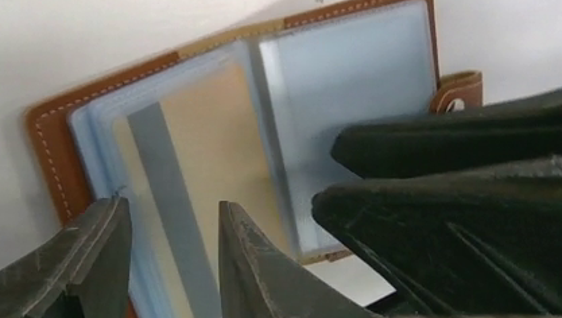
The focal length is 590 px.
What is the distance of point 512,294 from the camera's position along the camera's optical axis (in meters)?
0.168

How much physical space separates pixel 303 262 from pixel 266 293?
0.157 meters

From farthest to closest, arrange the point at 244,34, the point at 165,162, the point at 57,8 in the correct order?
the point at 244,34, the point at 165,162, the point at 57,8

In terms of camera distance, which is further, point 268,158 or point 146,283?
point 268,158

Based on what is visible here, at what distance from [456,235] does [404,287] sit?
2.2cm

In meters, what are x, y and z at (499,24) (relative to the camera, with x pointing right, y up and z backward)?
(0.111, 0.070, -0.322)

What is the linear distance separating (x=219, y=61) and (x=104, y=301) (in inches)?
4.32

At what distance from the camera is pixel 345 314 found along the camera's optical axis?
7.9 centimetres

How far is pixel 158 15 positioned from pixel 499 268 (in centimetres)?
12.6

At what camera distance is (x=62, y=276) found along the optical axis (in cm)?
8.8

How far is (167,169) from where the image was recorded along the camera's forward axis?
7.48 inches

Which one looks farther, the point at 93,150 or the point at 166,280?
the point at 166,280

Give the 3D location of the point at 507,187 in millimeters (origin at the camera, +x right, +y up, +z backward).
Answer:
(57, -7, -161)

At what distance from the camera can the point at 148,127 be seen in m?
0.183

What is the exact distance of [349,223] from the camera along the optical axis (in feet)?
0.563

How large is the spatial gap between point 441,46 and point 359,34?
0.283 ft

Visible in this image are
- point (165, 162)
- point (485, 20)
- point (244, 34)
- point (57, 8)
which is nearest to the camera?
point (57, 8)

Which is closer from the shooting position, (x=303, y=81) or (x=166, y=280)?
(x=166, y=280)

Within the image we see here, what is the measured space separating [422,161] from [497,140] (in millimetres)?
24

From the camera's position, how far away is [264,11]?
21.8 centimetres

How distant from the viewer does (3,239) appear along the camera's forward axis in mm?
167

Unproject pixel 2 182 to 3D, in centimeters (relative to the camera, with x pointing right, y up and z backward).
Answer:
(-8.3, -0.7, -16.4)

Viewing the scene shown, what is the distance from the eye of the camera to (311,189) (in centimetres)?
23.0
